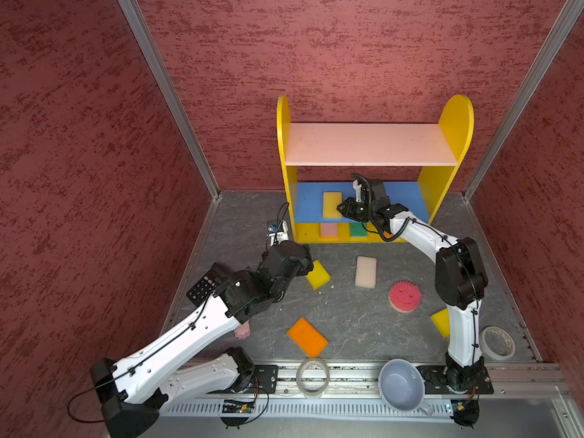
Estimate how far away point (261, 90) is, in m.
0.897
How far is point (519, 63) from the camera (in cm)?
84.9
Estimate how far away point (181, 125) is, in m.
0.986
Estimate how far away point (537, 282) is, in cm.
86.2
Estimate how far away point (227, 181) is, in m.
1.240
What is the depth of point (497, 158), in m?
1.077
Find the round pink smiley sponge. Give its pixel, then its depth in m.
(404, 297), 0.883 m
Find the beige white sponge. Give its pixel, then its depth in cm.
(366, 271), 95.8 cm
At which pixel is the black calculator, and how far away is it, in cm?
(213, 275), 93.9 cm
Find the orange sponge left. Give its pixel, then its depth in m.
(302, 331), 0.824 m
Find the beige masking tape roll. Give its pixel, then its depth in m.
(494, 343), 0.824 m
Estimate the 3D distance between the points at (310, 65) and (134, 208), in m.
0.679
